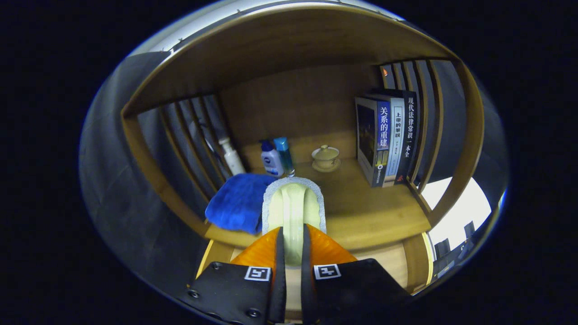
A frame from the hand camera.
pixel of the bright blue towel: [237, 203]
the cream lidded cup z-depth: 431 mm
